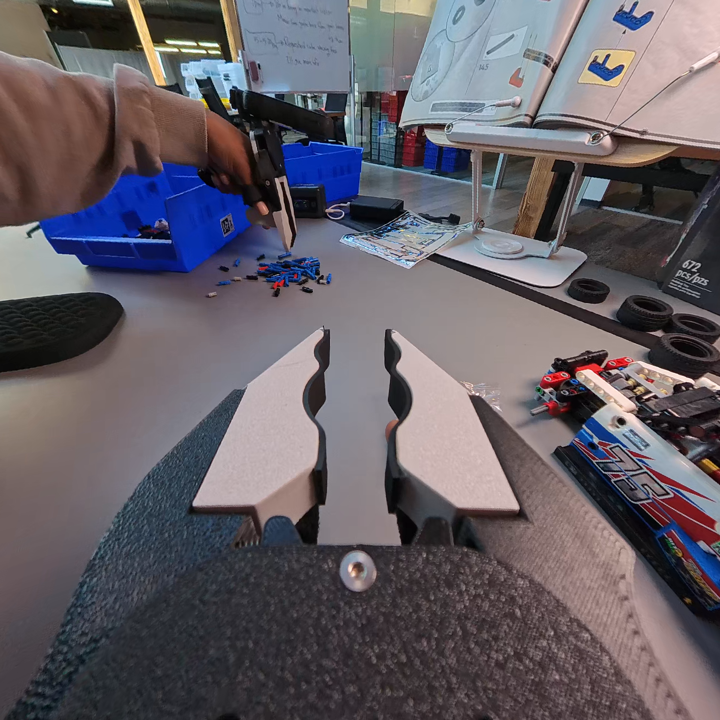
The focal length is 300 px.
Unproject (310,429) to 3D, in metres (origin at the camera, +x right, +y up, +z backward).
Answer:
(-0.013, -0.019, -0.081)

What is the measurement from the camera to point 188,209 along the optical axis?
1.408ft

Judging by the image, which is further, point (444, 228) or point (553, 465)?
point (444, 228)

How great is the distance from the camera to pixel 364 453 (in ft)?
0.733

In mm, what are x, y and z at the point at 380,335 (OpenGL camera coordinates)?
(22, 27, -333)

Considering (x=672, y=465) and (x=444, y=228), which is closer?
(x=672, y=465)

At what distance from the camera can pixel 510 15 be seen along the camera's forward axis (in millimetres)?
363

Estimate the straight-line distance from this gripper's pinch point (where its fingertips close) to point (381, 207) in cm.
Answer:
55.1

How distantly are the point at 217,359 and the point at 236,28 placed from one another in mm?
6107

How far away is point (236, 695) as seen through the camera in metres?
0.038

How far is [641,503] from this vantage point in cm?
17.7

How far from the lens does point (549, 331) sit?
1.099ft

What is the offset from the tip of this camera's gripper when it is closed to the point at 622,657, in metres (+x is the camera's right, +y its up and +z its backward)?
(0.038, -0.058, 0.109)

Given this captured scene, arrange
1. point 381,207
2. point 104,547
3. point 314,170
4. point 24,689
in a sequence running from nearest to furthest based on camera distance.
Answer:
point 104,547
point 24,689
point 381,207
point 314,170

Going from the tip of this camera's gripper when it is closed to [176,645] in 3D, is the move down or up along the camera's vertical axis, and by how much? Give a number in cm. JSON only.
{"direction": "down", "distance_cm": 5.4}

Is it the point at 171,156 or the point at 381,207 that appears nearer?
the point at 171,156

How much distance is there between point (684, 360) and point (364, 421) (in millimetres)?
288

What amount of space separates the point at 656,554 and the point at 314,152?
1.021 meters

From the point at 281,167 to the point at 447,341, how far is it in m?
0.354

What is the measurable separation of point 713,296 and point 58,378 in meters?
0.708

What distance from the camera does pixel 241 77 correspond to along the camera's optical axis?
3.399 meters

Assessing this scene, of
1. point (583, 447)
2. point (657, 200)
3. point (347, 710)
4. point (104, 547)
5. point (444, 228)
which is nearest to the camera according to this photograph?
point (347, 710)

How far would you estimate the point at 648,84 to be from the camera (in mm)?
283

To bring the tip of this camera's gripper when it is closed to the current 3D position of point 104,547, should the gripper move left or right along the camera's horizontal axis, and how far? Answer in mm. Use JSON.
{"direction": "left", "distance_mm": 49}

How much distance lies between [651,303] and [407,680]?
0.452m

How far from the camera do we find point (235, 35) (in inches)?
163.81

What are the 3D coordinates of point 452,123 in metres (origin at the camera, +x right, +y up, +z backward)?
(0.128, 0.328, -0.418)
